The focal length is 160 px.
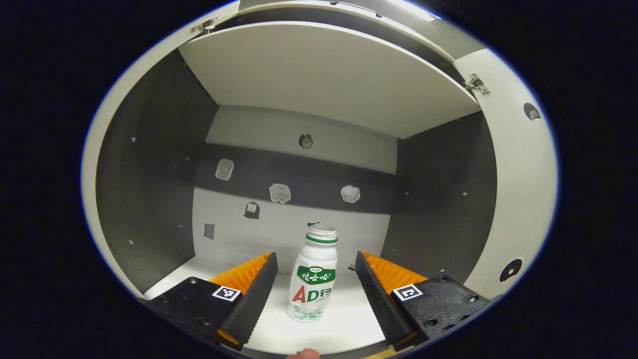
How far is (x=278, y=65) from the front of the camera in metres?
0.172

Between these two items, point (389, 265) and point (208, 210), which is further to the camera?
point (208, 210)

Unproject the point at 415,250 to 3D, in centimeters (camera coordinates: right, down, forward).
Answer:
(20.5, 16.2, 26.0)

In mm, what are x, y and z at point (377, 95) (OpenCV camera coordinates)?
(101, -167, 222)

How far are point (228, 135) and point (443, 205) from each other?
47.1 cm

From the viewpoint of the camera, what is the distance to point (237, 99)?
27.9 centimetres

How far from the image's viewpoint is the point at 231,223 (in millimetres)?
308

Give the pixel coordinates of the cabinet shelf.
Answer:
(329, 329)

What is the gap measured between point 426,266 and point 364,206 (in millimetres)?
219

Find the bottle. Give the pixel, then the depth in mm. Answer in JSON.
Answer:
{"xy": [313, 279], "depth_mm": 155}

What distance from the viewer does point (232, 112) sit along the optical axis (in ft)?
1.010

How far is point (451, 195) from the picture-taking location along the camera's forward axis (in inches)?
8.06

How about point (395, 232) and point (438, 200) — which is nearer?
point (438, 200)

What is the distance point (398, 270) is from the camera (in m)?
0.095

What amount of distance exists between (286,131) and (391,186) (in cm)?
30.1

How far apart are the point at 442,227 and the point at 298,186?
1.003ft

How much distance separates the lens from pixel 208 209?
0.967ft

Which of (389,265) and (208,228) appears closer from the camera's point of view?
(389,265)

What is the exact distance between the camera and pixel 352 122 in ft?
1.149
